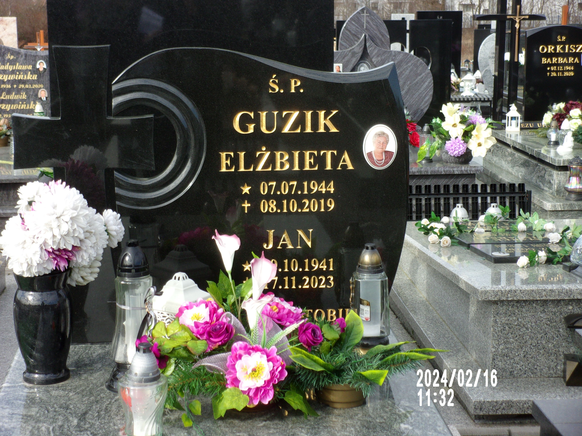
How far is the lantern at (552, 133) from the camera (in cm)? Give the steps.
Opposite edges: (552, 119), (552, 145)
True span ≈ 18.4 cm
Span in the image = 145 - 119 = 26 px
Focal length ≈ 1310 px
Distance from the camera = focal length · true span / span in the image = 1310 · 18.4 / 26 = 927.1 cm
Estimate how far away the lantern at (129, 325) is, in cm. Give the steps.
Opposite edges: (131, 239), (117, 392)
True span ≈ 35.8 cm
Span in the image = √((131 - 117)² + (392 - 239)²) = 154 px
Distance from the camera = focal length · true span / span in the image = 1310 · 35.8 / 154 = 304.5 cm
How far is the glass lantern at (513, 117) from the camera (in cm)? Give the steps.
Opposite edges: (513, 103), (512, 131)
True span ≈ 21.0 cm
Span in the image = √((513 - 512)² + (131 - 103)²) = 28 px
Distance from the camera = focal length · true span / span in the image = 1310 · 21.0 / 28 = 982.5 cm
